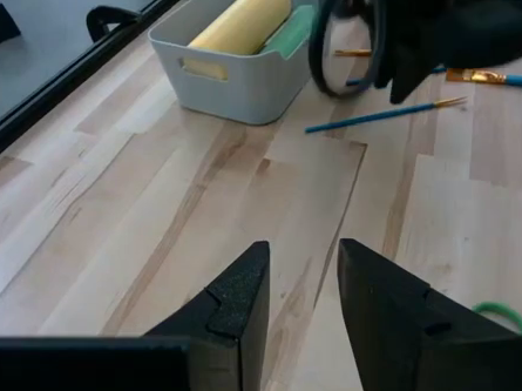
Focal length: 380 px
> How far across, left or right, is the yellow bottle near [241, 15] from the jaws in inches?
Left by 1.5 inches
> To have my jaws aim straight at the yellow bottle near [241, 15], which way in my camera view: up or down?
Up
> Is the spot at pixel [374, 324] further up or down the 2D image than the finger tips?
Down
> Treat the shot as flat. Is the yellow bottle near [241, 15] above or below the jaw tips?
Above
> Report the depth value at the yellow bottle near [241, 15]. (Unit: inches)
14.8 inches
